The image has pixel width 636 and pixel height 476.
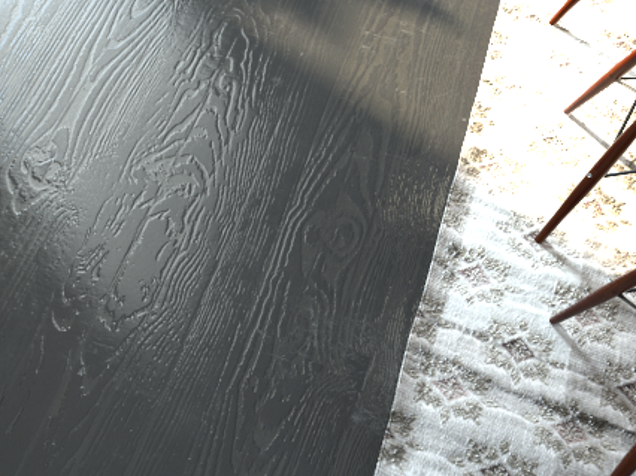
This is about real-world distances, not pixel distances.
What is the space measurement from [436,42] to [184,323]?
973 millimetres

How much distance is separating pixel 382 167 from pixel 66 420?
84 cm

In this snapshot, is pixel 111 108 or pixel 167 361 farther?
pixel 111 108

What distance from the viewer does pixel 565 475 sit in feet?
7.14

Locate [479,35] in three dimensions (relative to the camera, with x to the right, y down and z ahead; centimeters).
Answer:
(35, -44, 290)

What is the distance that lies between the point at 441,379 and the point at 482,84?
78cm

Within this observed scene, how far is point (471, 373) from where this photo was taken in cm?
227

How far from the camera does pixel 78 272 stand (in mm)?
2223

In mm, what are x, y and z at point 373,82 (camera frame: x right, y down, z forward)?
(113, -317, 2715)

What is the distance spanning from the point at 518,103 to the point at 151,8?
78 cm

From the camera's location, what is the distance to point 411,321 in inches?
91.4

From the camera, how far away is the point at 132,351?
7.03 ft

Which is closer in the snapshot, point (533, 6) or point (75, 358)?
point (75, 358)

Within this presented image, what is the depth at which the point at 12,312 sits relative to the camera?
2138mm

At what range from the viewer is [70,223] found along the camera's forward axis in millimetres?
2290

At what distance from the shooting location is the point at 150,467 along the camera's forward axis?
201cm

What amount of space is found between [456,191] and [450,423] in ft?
1.72

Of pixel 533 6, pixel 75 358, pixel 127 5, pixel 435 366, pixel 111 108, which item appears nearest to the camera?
pixel 75 358

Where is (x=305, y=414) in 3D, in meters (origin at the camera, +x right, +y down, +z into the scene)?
(-0.02, 0.28, 2.14)

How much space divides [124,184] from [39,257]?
24 cm

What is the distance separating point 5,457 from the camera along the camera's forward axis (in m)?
1.97

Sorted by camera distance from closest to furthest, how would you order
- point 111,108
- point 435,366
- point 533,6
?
point 435,366, point 111,108, point 533,6

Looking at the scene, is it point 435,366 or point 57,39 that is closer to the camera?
point 435,366
